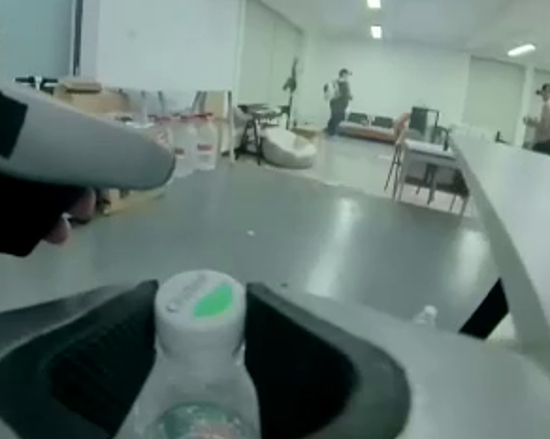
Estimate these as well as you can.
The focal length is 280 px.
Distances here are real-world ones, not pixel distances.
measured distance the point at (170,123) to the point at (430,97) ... 18.7 ft
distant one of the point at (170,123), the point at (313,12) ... The point at (313,12)
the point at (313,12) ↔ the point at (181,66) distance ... 12.4 ft
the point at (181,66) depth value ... 8.3 ft
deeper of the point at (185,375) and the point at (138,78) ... The point at (138,78)
